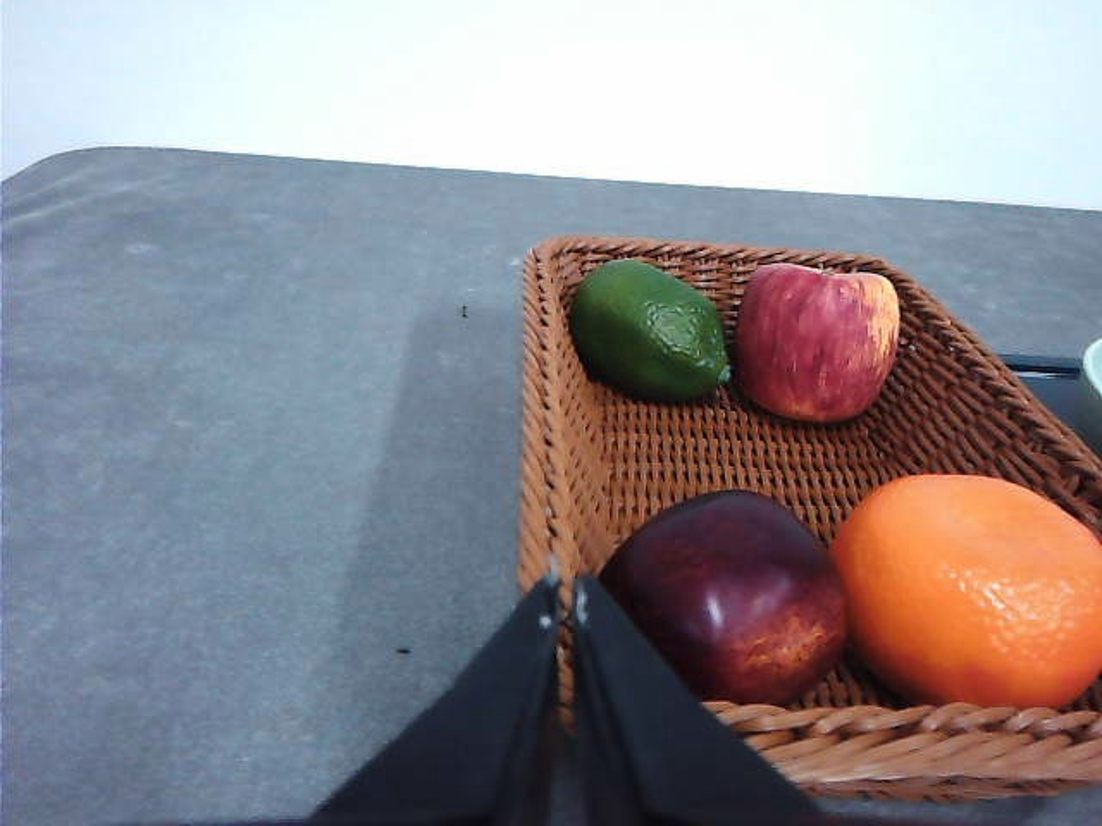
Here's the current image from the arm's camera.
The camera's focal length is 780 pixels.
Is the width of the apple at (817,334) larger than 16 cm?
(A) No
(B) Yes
(A)

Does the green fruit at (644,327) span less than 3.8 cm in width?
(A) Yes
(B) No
(B)

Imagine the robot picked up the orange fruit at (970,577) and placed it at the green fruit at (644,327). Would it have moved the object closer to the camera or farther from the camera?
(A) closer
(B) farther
(B)

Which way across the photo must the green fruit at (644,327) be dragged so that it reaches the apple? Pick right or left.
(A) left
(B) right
(B)

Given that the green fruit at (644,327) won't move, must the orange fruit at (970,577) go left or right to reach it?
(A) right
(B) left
(B)

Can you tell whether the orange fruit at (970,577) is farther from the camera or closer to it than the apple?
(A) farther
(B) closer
(B)

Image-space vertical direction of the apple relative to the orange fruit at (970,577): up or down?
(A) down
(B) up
(B)

